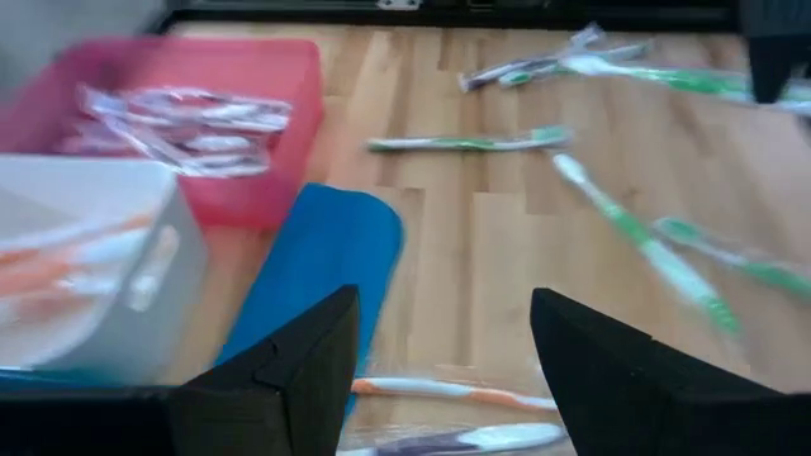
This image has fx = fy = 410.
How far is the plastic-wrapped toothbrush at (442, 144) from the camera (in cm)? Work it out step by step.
Real size: about 19.3 cm
Edge pixels: (370, 150), (571, 135)
Size in pixels = sqrt((571 - 370)^2 + (150 - 135)^2) = 202 px
Depth = focal length * real size / size in pixels = 410 * 19.3 / 202 = 39.2 cm
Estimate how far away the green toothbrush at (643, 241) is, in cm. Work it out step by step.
Real size: about 18.8 cm
Edge pixels: (553, 157), (740, 331)
Size in pixels = sqrt((740 - 553)^2 + (331 - 157)^2) = 255 px
Depth = focal length * real size / size in pixels = 410 * 18.8 / 255 = 30.2 cm
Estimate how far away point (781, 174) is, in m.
0.360
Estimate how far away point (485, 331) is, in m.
0.283
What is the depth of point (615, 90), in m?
0.435
